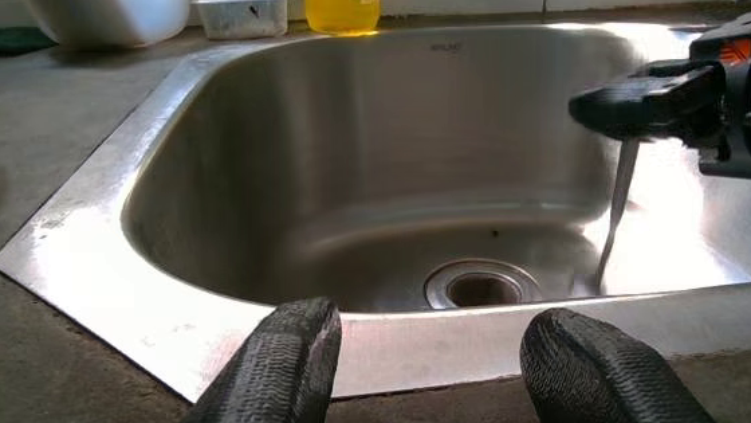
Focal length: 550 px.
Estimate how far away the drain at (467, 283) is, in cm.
53.5
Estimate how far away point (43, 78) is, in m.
0.376
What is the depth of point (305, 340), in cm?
8.7
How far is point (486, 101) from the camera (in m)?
0.547
